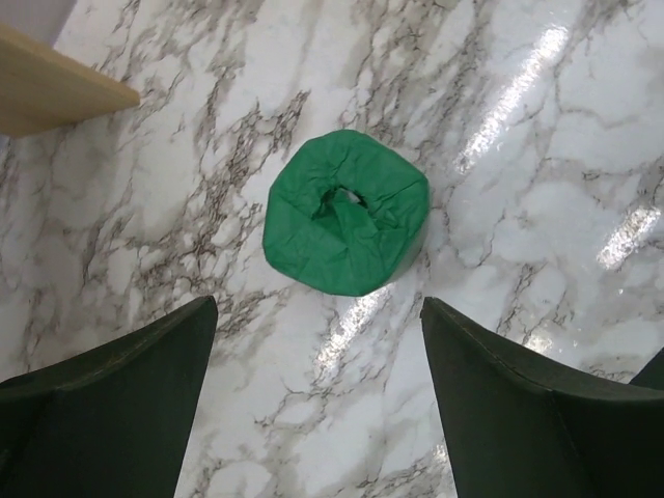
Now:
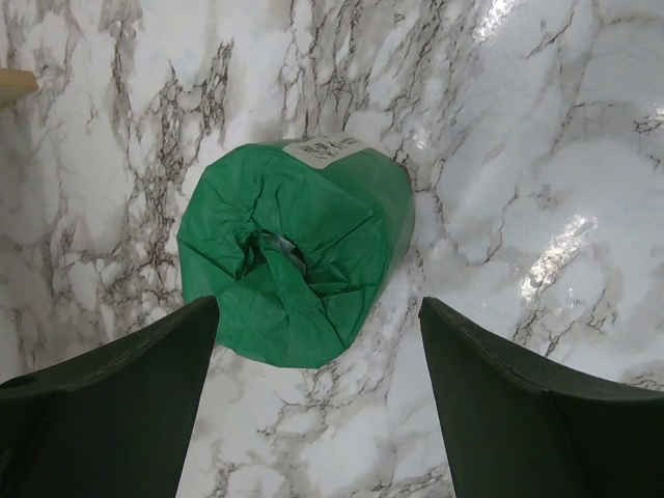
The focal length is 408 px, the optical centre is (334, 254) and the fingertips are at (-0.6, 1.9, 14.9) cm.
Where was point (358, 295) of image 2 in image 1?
[403, 232]
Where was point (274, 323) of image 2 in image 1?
[336, 252]
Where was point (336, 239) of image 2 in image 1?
[393, 193]
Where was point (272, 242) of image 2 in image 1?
[343, 197]
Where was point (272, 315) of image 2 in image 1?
[336, 246]
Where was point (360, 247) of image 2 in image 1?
[409, 200]
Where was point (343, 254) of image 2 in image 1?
[397, 204]
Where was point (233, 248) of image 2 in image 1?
[314, 198]
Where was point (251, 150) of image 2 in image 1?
[343, 132]
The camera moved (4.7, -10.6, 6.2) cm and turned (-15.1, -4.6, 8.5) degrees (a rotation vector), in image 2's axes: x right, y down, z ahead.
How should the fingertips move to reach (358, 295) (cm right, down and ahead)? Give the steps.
In image 1: (403, 232)
Lens distortion: small
Without the rotation = (403, 232) rotated by (15.1, 4.6, -8.5) degrees = (429, 105)
Shift in y = 105 − 295 = -190 px
Pixels from centre = 105 − 254 = -149 px
Depth = (focal length × move down − pixels from centre × move ahead) ÷ shift = (408 × (-10.6) − (-149) × 6.2) ÷ (-190) = (-4324.8 − (-923.8)) ÷ (-190) = -3401 ÷ (-190) = 17.9 cm
Right of the camera = (x − centre x) × depth ÷ focal length = (358 − 334) × 17.9 ÷ 408 = 1.1 cm
Down from the camera = (y − centre y) × depth ÷ focal length = (295 − 254) × 17.9 ÷ 408 = 1.8 cm
Offset = (right, down, depth) − fingertips = (1.1, 1.8, 17.9) − (-0.6, 1.9, 14.9) = (1.7, -0.1, 3.0) cm
Would closing now pinch that exact spot? no
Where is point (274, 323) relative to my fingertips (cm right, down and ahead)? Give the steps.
In image 1: (336, 252)
Lens distortion: small
Without the rotation = (336, 252) rotated by (15.1, 4.6, -8.5) degrees = (361, 139)
Shift in y = 139 − 323 = -184 px
Pixels from centre = 139 − 254 = -115 px
Depth = (focal length × move down − pixels from centre × move ahead) ÷ shift = (408 × (-10.6) − (-115) × 6.2) ÷ (-184) = (-4324.8 − (-713)) ÷ (-184) = -3611.8 ÷ (-184) = 19.6 cm
Right of the camera = (x − centre x) × depth ÷ focal length = (274 − 334) × 19.6 ÷ 408 = -2.9 cm
Down from the camera = (y − centre y) × depth ÷ focal length = (323 − 254) × 19.6 ÷ 408 = 3.3 cm
Offset = (right, down, depth) − fingertips = (-2.9, 3.3, 19.6) − (-0.6, 1.9, 14.9) = (-2.3, 1.4, 4.7) cm
Would closing now pinch that exact spot? no
